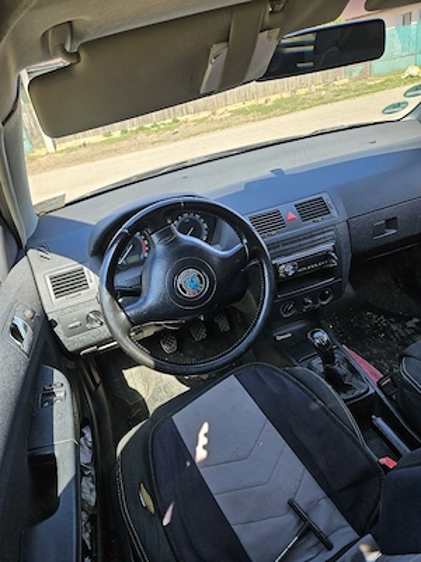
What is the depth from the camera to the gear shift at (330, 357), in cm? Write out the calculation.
Opposite edges: (311, 330), (346, 391)
Real size across the view ≈ 17.8 cm
Size in pixels = sqrt((346 - 311)^2 + (391 - 330)^2) = 70 px
Focal length ≈ 370 px
Distance from the camera = focal length * real size / size in pixels = 370 * 17.8 / 70 = 94.1 cm
